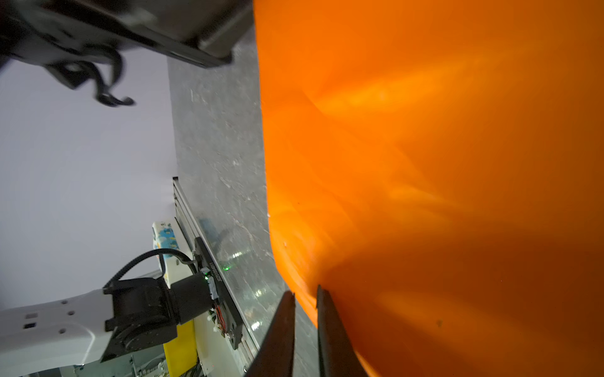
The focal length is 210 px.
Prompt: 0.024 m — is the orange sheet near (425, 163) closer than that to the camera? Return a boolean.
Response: false

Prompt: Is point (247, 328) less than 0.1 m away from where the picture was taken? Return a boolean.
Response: false

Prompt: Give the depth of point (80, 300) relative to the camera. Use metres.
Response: 0.259 m

